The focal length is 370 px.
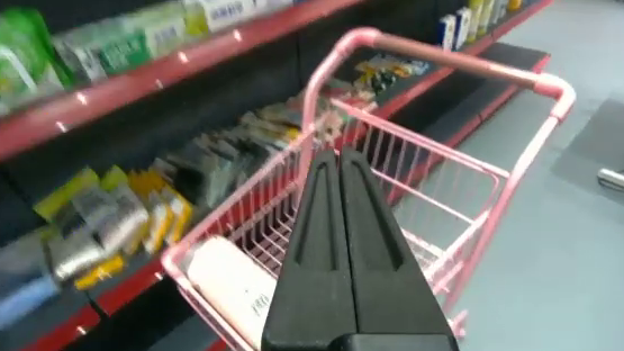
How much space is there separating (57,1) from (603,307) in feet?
6.222

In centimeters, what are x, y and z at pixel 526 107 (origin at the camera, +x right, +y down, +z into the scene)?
(132.6, -41.9, 228.4)

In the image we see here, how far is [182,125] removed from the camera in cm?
108.4

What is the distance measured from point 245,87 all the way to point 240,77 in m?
0.042

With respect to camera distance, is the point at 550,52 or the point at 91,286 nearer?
the point at 91,286

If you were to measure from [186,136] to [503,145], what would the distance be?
1.740 meters

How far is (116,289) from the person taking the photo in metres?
0.816

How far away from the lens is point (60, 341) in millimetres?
760

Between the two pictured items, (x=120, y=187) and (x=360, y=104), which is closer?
(x=120, y=187)

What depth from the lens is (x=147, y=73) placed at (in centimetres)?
63.5

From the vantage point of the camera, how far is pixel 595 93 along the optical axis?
2.252m

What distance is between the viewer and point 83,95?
577mm

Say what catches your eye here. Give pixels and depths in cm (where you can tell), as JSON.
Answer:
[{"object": "cart", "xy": [441, 55]}, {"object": "white pack", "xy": [234, 291], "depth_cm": 50.5}]

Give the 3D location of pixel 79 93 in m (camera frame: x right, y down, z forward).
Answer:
(-0.366, -0.128, 0.573)

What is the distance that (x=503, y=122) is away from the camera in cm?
220.2

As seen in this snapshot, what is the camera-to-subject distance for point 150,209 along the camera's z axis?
2.919ft

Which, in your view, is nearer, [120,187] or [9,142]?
[9,142]

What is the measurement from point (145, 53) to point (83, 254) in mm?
493
